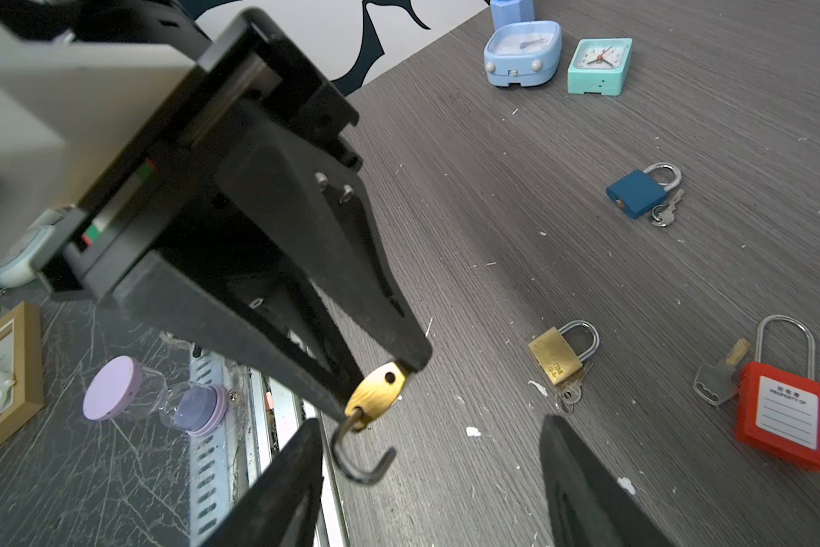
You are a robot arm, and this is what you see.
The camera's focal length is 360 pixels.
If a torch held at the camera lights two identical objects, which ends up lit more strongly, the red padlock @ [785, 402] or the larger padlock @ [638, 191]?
The red padlock
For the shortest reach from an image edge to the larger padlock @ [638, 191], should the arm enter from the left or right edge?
Right
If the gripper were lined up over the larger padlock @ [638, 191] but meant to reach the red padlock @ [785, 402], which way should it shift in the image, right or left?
Right
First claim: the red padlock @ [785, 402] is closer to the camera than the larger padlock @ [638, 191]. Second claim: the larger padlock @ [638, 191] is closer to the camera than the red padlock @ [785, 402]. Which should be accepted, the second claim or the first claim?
The first claim
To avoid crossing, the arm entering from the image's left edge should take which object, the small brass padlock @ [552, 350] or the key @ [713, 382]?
The small brass padlock
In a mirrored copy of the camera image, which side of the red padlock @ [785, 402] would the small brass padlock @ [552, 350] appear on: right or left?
Right
